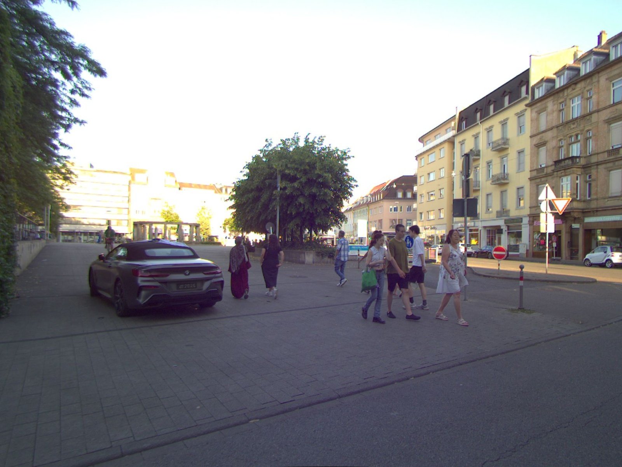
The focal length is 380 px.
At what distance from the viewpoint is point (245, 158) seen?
92.3 feet

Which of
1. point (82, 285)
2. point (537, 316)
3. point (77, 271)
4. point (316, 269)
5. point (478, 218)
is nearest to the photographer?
point (537, 316)

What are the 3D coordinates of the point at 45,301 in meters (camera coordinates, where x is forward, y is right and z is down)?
(8.16, -5.50, 1.36)

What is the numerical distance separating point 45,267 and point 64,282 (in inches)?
167

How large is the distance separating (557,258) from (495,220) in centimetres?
1353

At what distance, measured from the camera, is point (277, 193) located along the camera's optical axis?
2126 cm

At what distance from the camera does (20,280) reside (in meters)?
11.0

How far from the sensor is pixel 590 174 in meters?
32.6

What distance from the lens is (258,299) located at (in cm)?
902

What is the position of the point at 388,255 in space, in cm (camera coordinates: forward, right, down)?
(748, 153, 40)

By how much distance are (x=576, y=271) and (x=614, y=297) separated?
884 centimetres

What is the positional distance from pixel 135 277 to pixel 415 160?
68034mm

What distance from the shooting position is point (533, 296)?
10113 mm

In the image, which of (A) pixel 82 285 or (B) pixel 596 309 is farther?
(A) pixel 82 285

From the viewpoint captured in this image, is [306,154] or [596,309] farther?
[306,154]

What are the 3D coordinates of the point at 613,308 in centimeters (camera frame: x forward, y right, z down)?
(859, 701, 167)

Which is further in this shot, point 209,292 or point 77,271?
point 77,271

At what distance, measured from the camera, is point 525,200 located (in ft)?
134

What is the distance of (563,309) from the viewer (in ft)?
28.0

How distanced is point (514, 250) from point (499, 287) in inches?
1363

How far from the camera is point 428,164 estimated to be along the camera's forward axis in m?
64.7

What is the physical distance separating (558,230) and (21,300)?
138ft

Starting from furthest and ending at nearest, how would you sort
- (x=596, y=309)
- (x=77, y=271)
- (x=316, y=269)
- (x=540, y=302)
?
(x=316, y=269) → (x=77, y=271) → (x=540, y=302) → (x=596, y=309)
